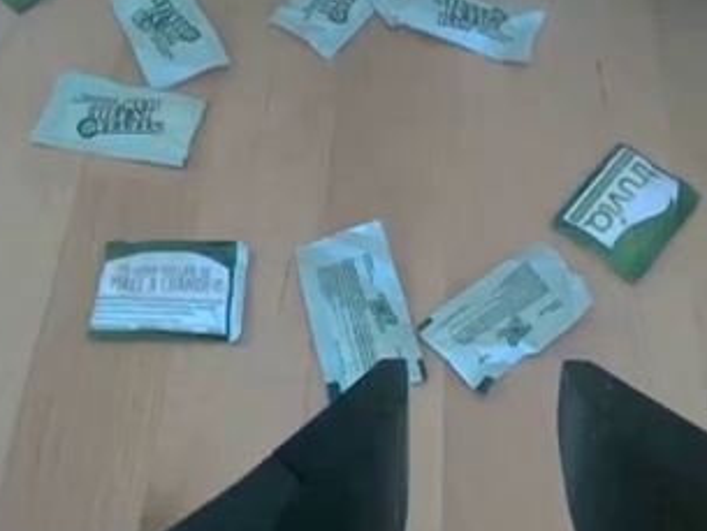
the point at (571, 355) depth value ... 26 cm
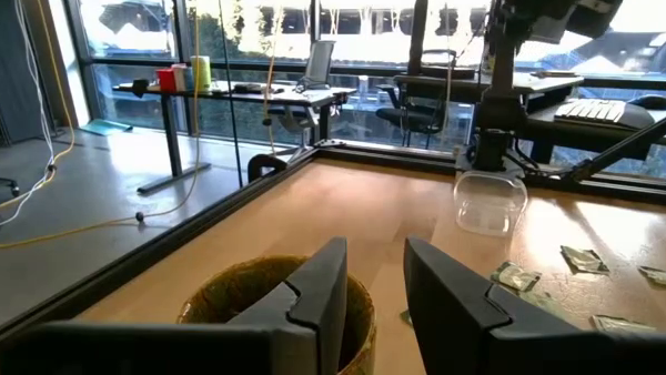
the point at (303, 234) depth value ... 48 cm
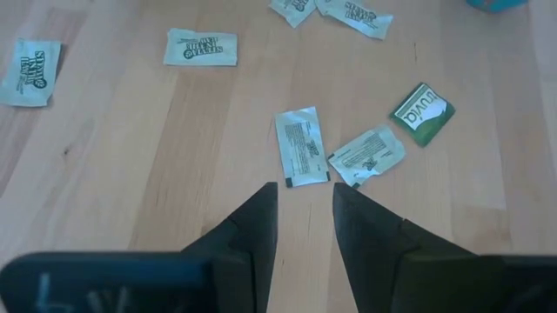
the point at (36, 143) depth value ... 21 cm
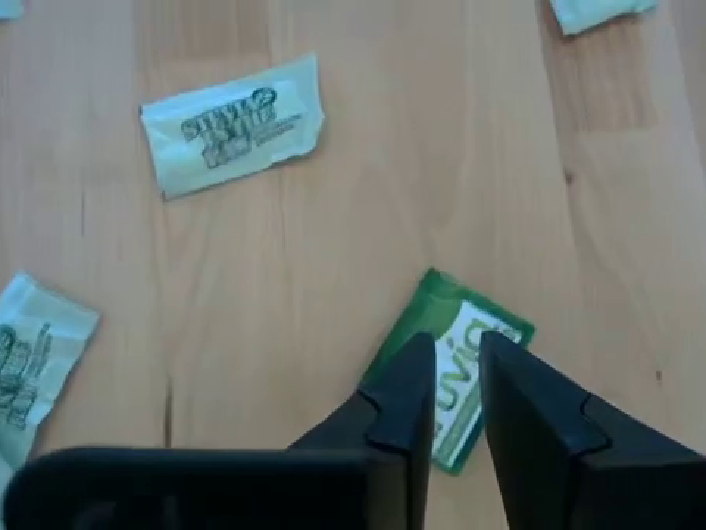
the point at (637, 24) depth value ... 16 cm
